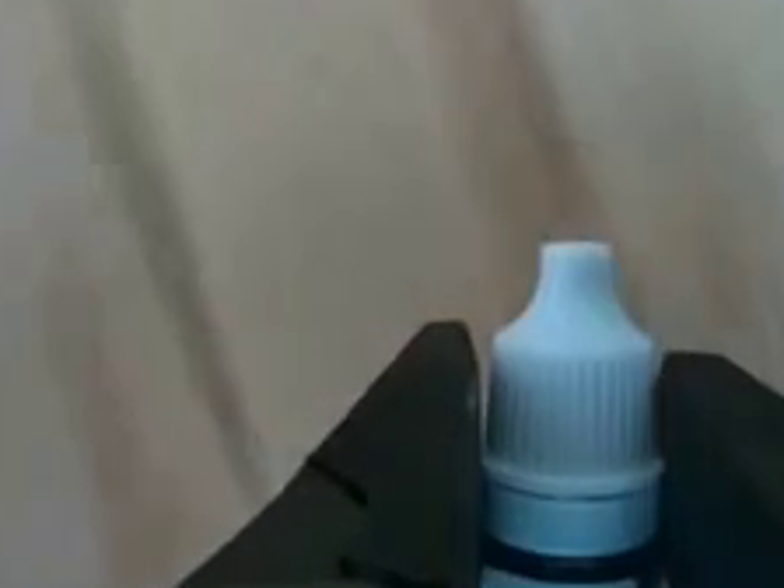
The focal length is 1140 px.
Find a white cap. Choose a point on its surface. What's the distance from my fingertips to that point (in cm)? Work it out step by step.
Where the fingertips would meet: pixel (594, 388), depth ≈ 11.0 cm
White cap: pixel (575, 355), depth ≈ 9.3 cm
Forward = object depth - fingertip depth = 9.3 - 11.0 = -1.7 cm
Right of the fingertips ≈ -0.3 cm
Down from the fingertips ≈ -0.6 cm
Total distance = sqrt(forward^2 + right^2 + down^2) = sqrt((-1.7)^2 + (-0.3)^2 + (-0.6)^2) = 1.8 cm
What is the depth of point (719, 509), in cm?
8.1
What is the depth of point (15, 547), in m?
0.126
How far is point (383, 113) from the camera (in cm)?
12.0
